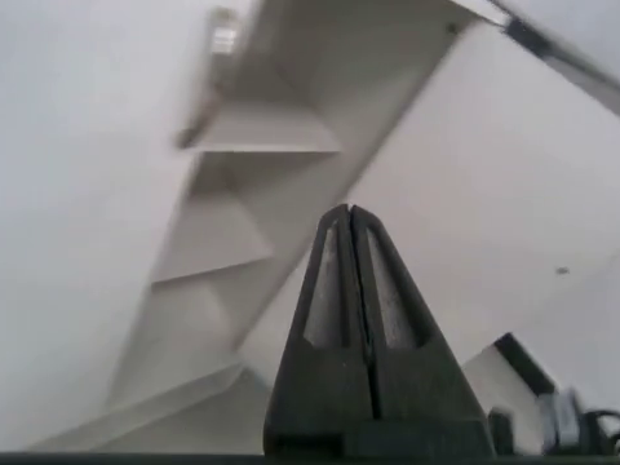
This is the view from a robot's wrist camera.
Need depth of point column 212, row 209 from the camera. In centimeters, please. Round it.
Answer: 45 cm.
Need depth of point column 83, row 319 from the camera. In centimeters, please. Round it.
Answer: 22 cm.
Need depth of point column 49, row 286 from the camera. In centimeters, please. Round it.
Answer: 18 cm.
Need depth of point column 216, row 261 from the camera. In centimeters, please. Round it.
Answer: 40 cm.
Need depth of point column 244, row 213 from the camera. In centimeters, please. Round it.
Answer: 46 cm.
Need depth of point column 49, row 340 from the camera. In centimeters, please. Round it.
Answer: 21 cm.
